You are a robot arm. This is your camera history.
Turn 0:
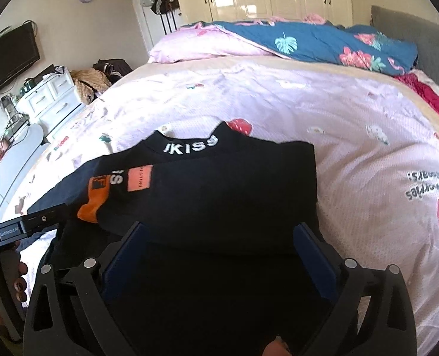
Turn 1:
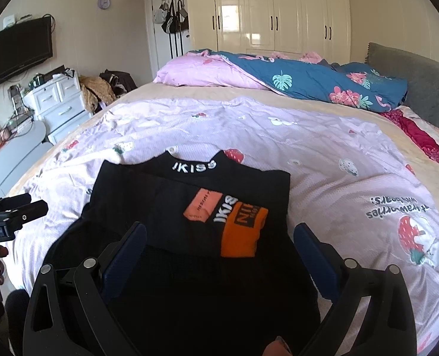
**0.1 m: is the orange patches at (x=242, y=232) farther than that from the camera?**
yes

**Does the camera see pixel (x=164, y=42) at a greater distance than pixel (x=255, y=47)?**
yes

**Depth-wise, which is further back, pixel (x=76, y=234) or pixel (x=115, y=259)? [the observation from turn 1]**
pixel (x=76, y=234)

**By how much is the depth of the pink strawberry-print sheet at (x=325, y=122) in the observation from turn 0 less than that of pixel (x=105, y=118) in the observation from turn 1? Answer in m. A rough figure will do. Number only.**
0.37

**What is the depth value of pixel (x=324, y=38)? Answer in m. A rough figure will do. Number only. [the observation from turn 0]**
0.56

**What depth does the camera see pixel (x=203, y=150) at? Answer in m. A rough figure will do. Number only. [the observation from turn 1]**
0.44

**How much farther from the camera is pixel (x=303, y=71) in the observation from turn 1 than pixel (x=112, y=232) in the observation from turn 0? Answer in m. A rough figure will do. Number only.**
0.58

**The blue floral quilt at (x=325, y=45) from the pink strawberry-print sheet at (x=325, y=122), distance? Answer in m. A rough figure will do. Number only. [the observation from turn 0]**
0.66

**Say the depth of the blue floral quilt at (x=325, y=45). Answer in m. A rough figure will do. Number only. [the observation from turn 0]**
0.58

